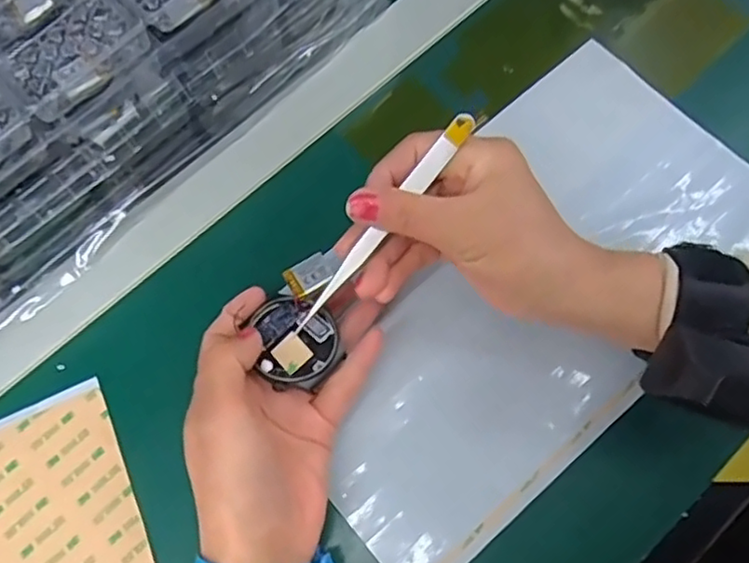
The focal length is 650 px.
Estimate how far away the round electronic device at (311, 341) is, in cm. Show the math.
Edges: (244, 324), (337, 325)
Real size parallel to the image plane ≈ 4.5 cm
Size in pixels = √((337 − 244)² + (325 − 324)²) = 93 px
Distance = focal length × real size ÷ size in pixels = 650 × 4.5 ÷ 93 = 31.5 cm
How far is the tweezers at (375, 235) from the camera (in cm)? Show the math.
Edges: (472, 115), (295, 333)
Real size parallel to the image plane ≈ 13.0 cm
Size in pixels = √((472 − 295)² + (333 − 115)²) = 281 px
Distance = focal length × real size ÷ size in pixels = 650 × 13.0 ÷ 281 = 30.1 cm
